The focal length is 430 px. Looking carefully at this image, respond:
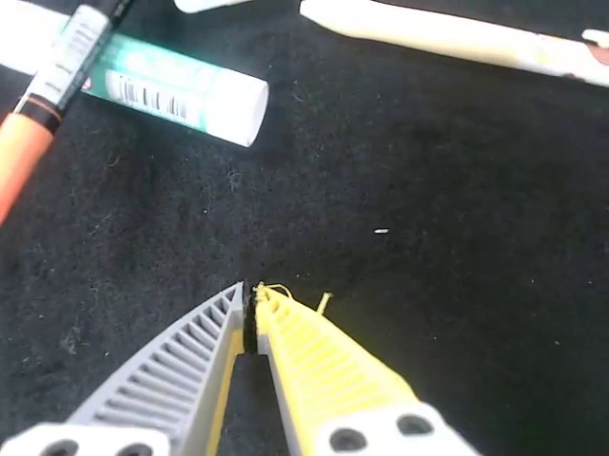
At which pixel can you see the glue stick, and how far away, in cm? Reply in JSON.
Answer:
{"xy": [162, 81], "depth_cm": 12.9}

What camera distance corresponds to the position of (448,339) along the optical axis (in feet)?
0.461

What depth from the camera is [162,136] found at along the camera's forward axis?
0.494 ft

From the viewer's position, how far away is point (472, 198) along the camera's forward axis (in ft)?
0.470

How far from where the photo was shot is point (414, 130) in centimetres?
14.7

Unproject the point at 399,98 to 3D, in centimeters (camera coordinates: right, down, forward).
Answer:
(3.6, -4.2, 14.8)

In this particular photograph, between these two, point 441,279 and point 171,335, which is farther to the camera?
point 441,279

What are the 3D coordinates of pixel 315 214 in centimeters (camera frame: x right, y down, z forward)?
(0.7, -0.3, 14.6)

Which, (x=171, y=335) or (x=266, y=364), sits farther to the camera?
(x=266, y=364)

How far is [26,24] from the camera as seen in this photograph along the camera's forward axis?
0.129 m

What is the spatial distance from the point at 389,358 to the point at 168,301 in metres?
0.075

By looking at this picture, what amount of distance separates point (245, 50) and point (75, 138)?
0.067 meters

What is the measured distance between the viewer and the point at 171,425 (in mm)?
78

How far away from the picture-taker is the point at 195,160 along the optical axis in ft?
0.490

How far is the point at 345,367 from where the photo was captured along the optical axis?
9.5 cm
